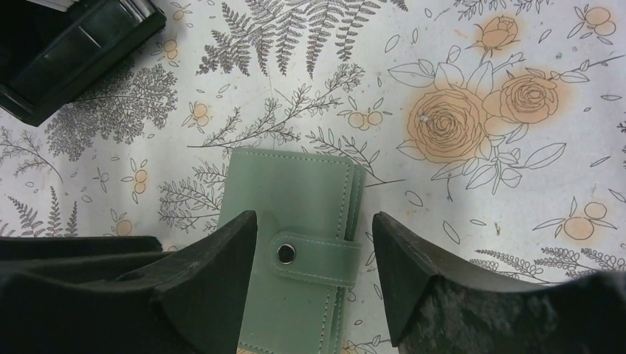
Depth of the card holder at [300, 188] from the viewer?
16.5 cm
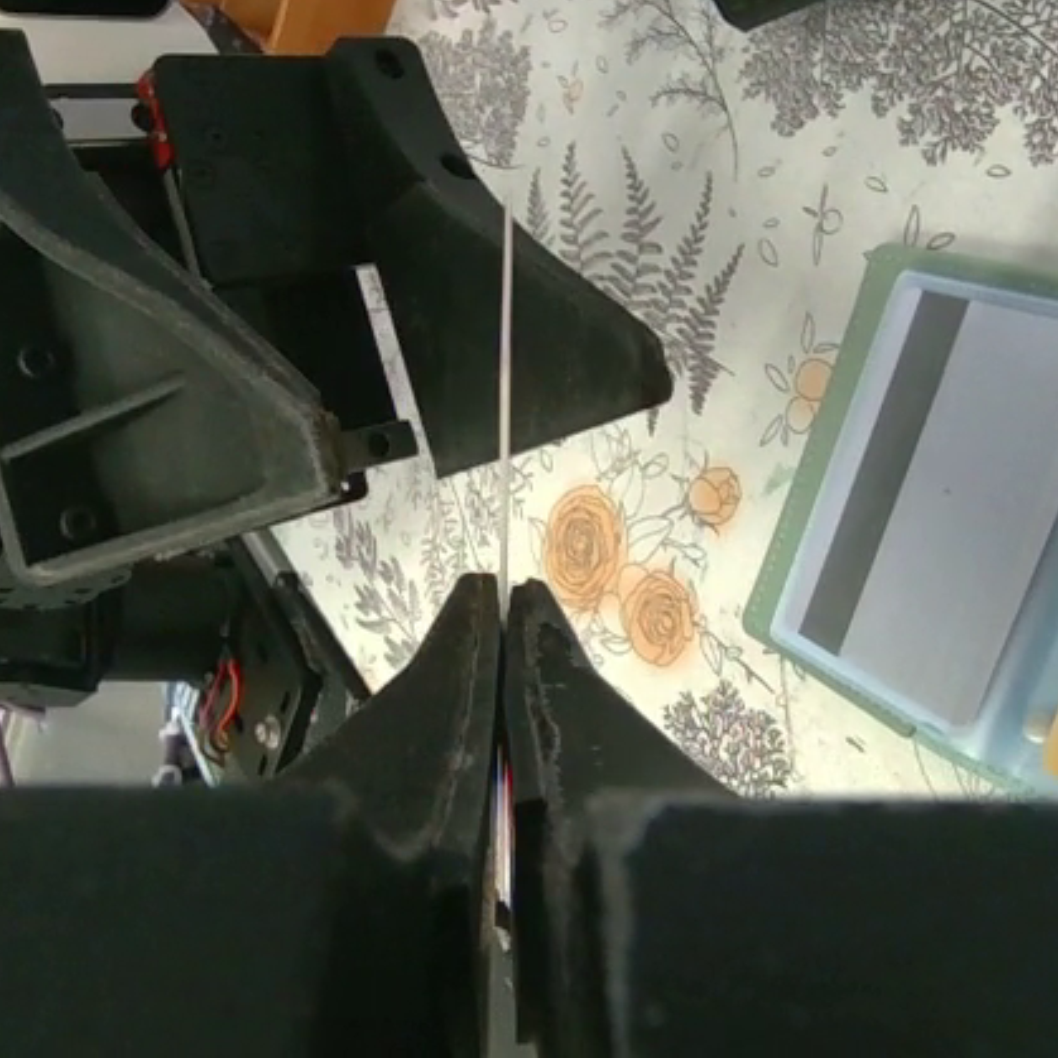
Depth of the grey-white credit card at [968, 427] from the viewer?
23.3 cm
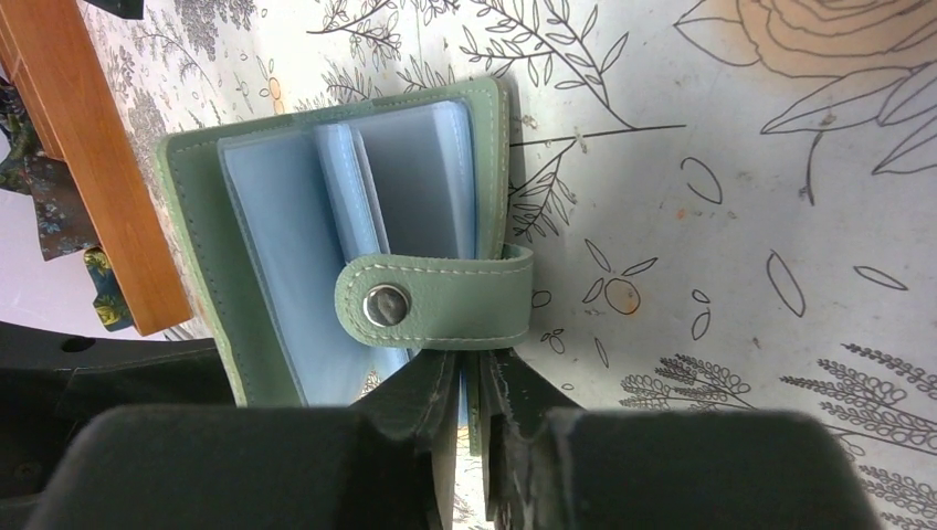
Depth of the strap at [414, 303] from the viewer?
10.5 cm
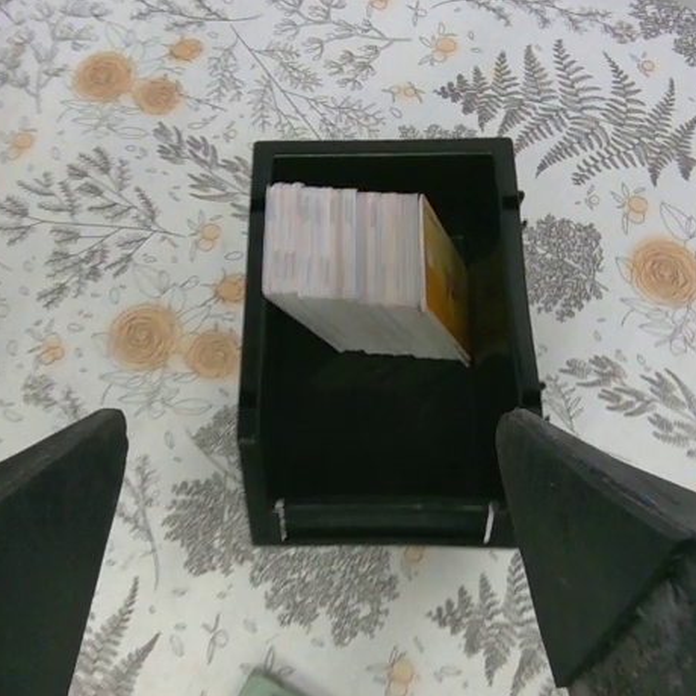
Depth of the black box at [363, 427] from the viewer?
33.4 cm
